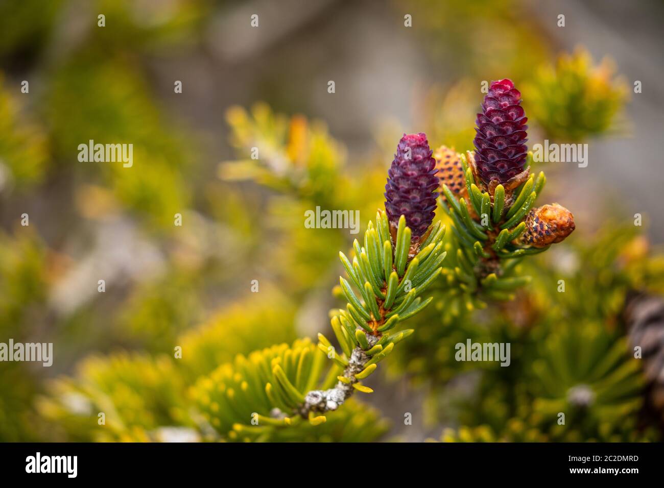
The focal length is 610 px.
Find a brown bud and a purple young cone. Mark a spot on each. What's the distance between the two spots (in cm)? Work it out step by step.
Brown bud: pixel (450, 171), depth ≈ 12.2 cm
Purple young cone: pixel (411, 185), depth ≈ 10.8 cm
Offset across the image ≈ 1.1 cm
Depth offset = 12.2 − 10.8 = 1.4 cm
Total distance = √(offset across the image² + depth offset²) = √(1.1² + 1.4²) = 1.8 cm
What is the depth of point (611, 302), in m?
0.158
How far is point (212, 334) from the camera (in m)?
0.172
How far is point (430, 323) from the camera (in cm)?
15.3
